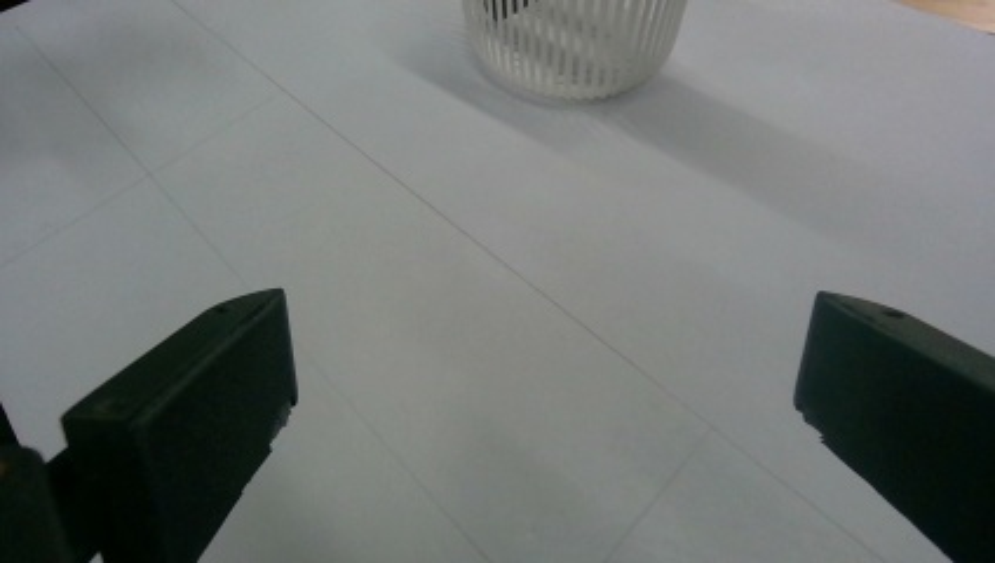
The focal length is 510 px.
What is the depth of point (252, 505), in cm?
19.4
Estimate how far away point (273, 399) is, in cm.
8.1
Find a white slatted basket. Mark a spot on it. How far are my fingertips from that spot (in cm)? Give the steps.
Where the fingertips would meet: pixel (536, 310), depth ≈ 11.2 cm
White slatted basket: pixel (576, 50), depth ≈ 25.7 cm
Forward = object depth − fingertip depth = 25.7 − 11.2 = 14.5 cm
Right of the fingertips ≈ 3.1 cm
Down from the fingertips ≈ -12.3 cm
Distance = √(forward² + right² + down²) = √(14.5² + 3.1² + (-12.3)²) = 19.3 cm
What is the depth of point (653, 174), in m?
0.26
